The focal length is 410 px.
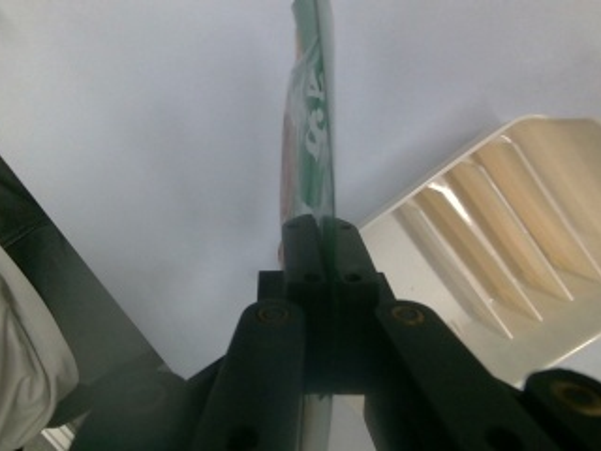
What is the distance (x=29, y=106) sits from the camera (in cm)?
33.7

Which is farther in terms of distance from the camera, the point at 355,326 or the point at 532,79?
the point at 532,79

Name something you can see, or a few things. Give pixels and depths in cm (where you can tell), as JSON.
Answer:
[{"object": "pouch", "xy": [312, 132]}, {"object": "tray", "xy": [530, 233], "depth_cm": 33.7}]

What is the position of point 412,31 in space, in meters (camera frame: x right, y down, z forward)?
(0.086, -0.151, 0.319)

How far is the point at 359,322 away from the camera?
0.275ft

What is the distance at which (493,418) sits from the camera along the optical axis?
0.051m

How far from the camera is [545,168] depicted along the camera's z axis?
326 mm

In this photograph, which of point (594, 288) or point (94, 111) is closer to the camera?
point (594, 288)

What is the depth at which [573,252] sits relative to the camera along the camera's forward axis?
31.7 cm

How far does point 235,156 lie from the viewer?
342 mm

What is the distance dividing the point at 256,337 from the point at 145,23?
0.333 metres

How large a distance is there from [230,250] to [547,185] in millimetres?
266

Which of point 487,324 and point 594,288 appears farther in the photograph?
point 487,324

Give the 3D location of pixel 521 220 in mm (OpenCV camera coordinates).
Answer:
(177, -4, 336)

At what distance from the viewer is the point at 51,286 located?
0.488 m

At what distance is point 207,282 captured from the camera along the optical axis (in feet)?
1.204

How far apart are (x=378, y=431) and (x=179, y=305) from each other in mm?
325

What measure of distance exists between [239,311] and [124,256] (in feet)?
0.379
